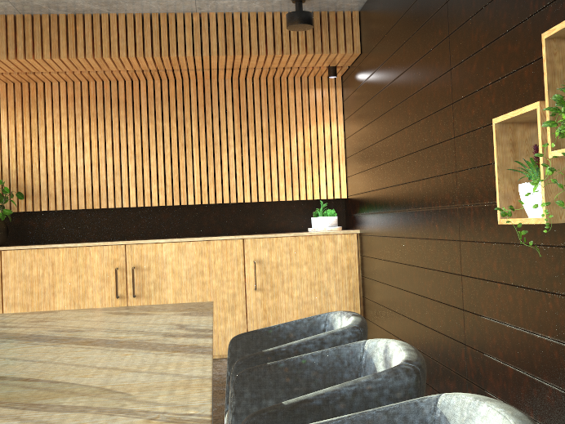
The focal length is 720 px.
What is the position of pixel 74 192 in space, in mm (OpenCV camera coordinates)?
(-2304, -219, 8098)

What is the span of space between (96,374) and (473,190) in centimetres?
272

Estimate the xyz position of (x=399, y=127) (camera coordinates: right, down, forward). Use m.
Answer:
(0.97, -0.69, 5.93)

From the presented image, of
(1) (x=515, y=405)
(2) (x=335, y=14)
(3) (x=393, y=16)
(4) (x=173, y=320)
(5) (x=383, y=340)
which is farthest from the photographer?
(2) (x=335, y=14)

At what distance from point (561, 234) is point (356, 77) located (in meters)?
4.63

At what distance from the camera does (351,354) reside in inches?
108

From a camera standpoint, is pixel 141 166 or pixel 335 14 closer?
pixel 335 14

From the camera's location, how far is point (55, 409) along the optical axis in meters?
1.88

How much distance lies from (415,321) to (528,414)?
208 cm

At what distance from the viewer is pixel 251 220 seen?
8.48 m

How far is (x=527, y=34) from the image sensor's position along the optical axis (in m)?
3.48

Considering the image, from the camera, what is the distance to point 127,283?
754 cm

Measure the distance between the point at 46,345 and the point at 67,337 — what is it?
0.67ft

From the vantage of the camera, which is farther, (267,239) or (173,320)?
(267,239)

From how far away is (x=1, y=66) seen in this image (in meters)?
7.24

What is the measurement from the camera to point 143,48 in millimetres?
7128

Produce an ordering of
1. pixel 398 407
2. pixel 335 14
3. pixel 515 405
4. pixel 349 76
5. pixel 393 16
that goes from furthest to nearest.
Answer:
1. pixel 349 76
2. pixel 335 14
3. pixel 393 16
4. pixel 515 405
5. pixel 398 407

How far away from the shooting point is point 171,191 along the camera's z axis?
8.20 m

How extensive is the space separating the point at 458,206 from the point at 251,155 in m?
3.96

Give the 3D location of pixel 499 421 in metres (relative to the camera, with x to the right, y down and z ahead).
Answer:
(0.47, 0.46, 1.58)

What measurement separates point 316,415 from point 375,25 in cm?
507

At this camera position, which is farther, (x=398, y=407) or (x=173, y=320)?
(x=173, y=320)

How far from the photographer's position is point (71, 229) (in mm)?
8284
